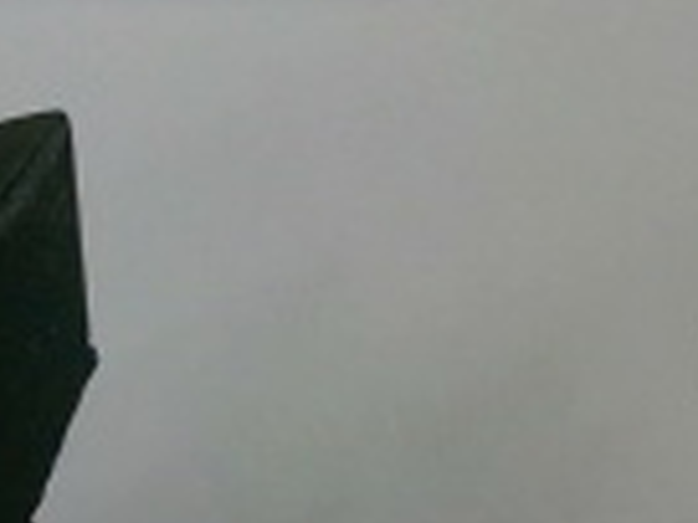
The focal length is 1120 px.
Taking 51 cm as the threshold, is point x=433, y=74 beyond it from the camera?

No

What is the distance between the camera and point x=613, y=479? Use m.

~0.183 m

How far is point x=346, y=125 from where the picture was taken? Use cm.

~23.0 cm

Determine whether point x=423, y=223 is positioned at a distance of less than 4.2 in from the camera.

No

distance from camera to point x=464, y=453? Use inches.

~7.3 in

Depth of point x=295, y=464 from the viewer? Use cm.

~18.5 cm

